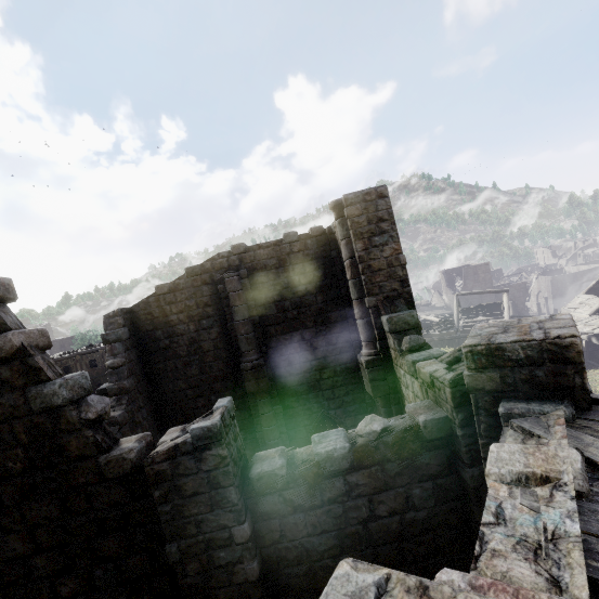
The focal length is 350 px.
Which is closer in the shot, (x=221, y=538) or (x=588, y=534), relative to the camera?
(x=588, y=534)

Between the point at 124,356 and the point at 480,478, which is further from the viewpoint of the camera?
the point at 124,356

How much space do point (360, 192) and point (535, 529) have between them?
886 cm

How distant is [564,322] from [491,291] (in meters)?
36.3

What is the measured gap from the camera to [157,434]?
14516 mm

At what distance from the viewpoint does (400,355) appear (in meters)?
9.00

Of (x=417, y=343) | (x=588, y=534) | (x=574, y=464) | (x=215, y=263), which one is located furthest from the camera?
(x=215, y=263)

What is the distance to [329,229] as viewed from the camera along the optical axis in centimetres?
1470

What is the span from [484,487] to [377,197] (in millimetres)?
7523

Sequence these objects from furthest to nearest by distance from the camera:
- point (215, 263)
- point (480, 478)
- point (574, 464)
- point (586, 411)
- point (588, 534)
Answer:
point (215, 263)
point (480, 478)
point (586, 411)
point (574, 464)
point (588, 534)

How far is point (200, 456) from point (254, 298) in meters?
10.00

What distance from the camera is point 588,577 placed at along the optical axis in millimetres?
2161

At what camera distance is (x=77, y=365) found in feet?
119

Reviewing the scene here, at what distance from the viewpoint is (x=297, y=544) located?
19.3 feet

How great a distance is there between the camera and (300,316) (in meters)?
15.2

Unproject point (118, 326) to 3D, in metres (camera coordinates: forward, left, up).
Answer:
(13.83, 7.26, -1.10)

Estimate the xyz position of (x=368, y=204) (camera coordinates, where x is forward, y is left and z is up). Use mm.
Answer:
(10032, -1980, 2712)

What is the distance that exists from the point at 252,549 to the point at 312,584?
142 centimetres

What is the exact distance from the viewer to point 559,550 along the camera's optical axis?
2300 mm

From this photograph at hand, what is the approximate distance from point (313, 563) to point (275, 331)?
9.86 metres

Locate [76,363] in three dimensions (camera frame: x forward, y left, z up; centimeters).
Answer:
(3634, 2362, -680)

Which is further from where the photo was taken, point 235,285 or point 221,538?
point 235,285

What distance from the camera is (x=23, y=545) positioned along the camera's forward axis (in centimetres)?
577
